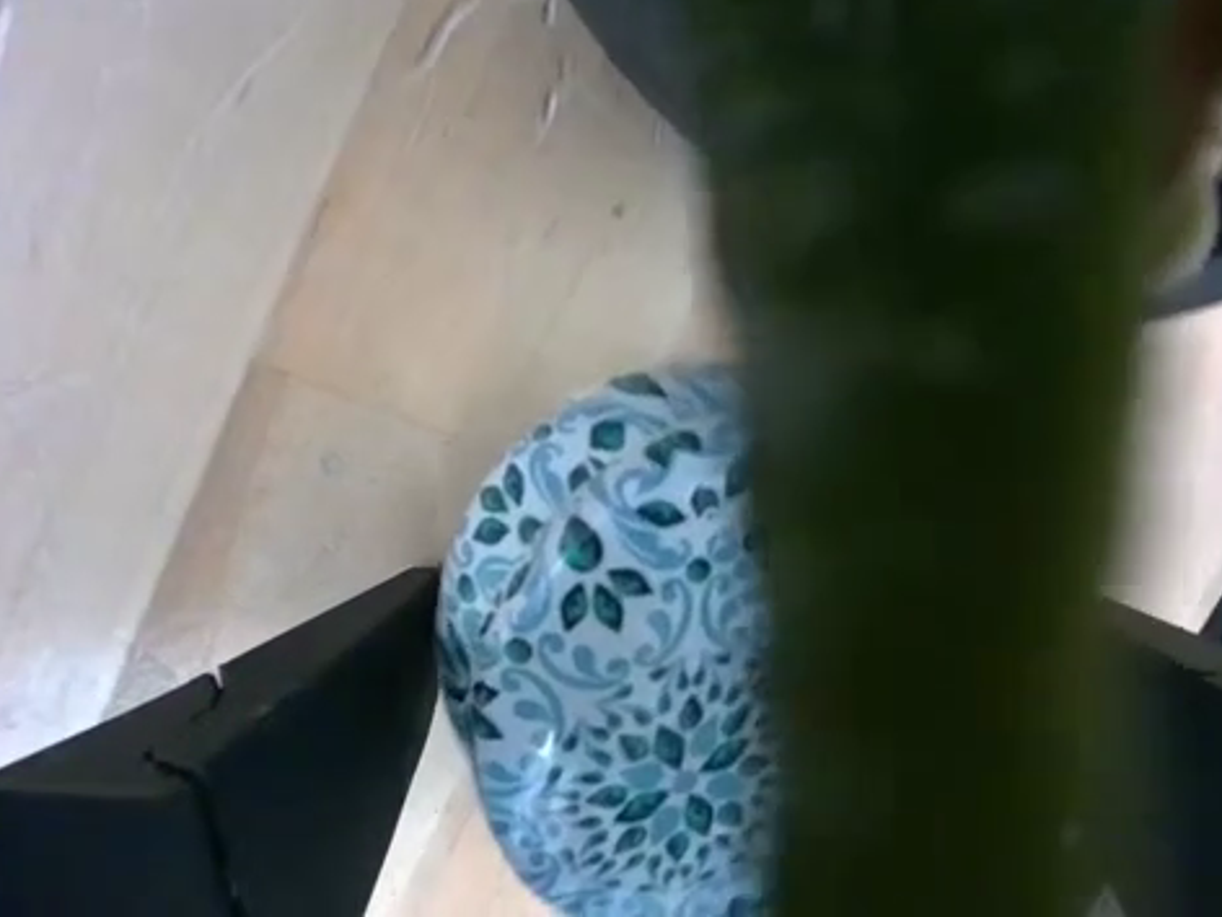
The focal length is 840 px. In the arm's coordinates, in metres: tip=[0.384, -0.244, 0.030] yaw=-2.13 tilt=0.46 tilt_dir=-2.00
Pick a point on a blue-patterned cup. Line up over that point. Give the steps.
Blue-patterned cup: at (601, 615)
Going straight down, the gripper lands at: (729, 606)
Offset right in the picture ≈ -0.025 m
Offset up in the picture ≈ 0.012 m
Picture right, in the arm's axes = (cos(yaw), sin(yaw)) = (cos(-2.13), sin(-2.13)) = (-0.531, -0.848)
Picture up, in the arm's axes = (-sin(yaw), cos(yaw)) = (0.848, -0.531)
Move = offset right * picture right + offset up * picture up = -0.025 * (-0.531, -0.848) + 0.012 * (0.848, -0.531) = (0.023, 0.015) m
Target = tip + move = (0.384, -0.244) + (0.023, 0.015) = (0.407, -0.229) m
Distance to move = sqrt(0.023^2 + 0.015^2) = 0.027 m
Already lined up (within 0.02 m)? 0.027 >= 0.02, so no
